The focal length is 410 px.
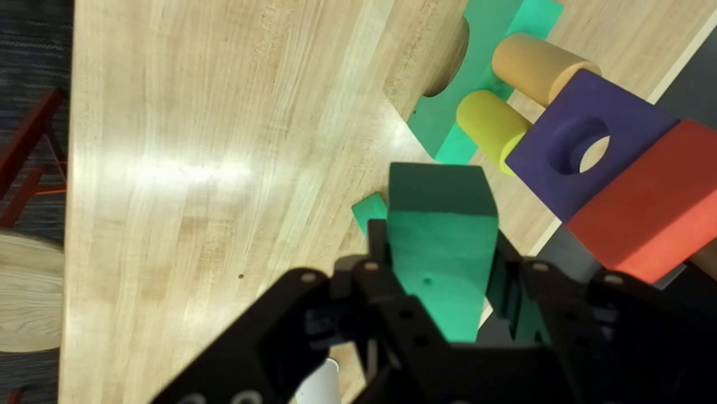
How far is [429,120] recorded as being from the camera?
39.3cm

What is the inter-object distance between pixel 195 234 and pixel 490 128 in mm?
325

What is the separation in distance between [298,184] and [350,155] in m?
0.065

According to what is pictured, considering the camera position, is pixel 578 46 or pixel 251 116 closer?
pixel 251 116

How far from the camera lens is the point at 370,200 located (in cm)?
46.7

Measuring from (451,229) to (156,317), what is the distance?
0.477 metres

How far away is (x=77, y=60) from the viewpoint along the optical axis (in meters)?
0.329

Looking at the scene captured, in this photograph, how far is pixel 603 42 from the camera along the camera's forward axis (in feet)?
1.429

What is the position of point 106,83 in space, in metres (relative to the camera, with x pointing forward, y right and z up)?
(0.343, -0.211, 0.099)

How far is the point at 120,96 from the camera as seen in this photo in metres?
0.351

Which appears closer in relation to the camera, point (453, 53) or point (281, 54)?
point (281, 54)

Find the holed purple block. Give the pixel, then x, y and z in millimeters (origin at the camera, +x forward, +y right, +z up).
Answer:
(563, 186), at (244, 121, 10)

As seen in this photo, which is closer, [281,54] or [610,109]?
[610,109]

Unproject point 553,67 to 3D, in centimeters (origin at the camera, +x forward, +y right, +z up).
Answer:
(26.8, 12.7, 8.8)

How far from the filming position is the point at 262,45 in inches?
13.95

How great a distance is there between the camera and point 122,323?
500 millimetres

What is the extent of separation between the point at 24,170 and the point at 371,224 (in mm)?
1599

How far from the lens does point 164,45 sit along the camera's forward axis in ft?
1.106

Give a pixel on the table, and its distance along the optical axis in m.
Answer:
(224,224), 0.451 m
